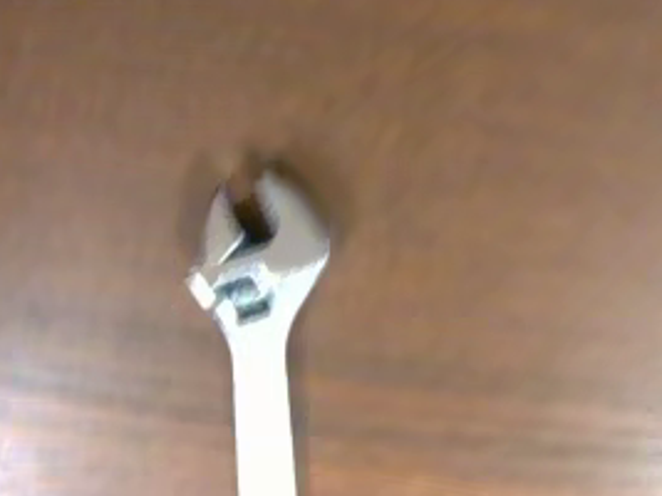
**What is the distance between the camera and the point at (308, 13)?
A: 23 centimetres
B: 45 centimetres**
A

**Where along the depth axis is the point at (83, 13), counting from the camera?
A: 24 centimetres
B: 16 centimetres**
A

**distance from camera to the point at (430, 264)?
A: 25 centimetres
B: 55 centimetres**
A

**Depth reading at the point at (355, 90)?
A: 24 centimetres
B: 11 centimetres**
A

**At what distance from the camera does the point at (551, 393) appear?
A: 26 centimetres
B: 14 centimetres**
A

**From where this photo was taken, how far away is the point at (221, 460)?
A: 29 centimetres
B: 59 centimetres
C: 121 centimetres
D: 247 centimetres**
A

